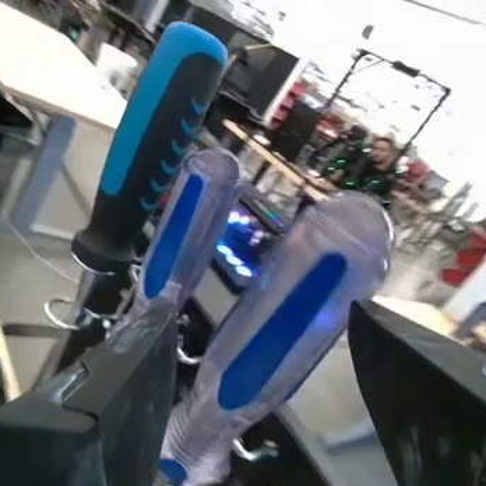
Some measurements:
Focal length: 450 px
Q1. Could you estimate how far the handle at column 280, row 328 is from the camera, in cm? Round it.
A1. 11

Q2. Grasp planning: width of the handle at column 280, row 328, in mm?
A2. 25

